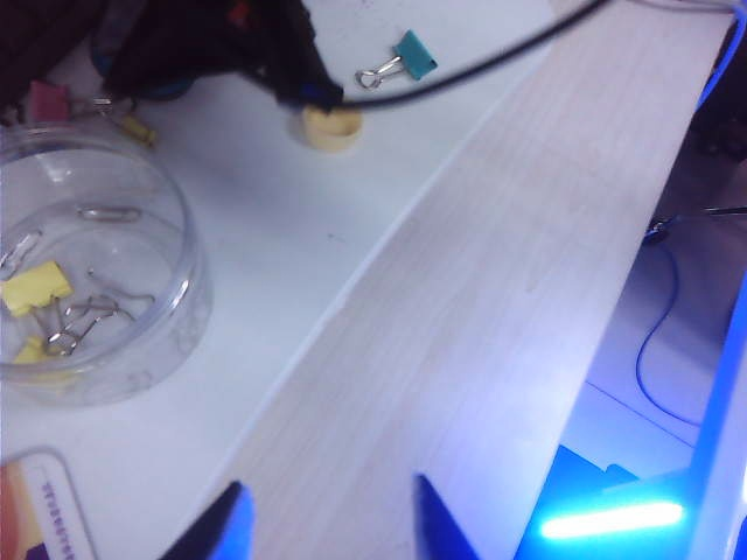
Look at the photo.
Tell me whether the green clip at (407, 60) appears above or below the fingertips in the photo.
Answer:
above
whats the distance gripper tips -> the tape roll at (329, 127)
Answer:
0.239 metres
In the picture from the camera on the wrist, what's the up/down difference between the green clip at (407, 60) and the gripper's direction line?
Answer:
0.041 metres up
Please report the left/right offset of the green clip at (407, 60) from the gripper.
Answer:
0.021 metres to the right
